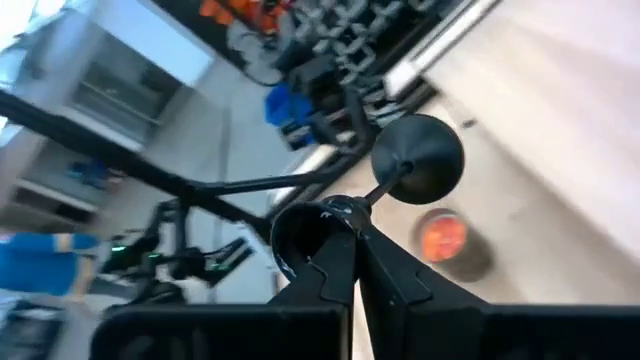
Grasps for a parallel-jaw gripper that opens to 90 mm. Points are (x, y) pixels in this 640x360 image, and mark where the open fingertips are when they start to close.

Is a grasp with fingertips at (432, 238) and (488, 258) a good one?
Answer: No

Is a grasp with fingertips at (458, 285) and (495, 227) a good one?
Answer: No

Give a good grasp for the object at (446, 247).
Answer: [[429, 268], [471, 217]]

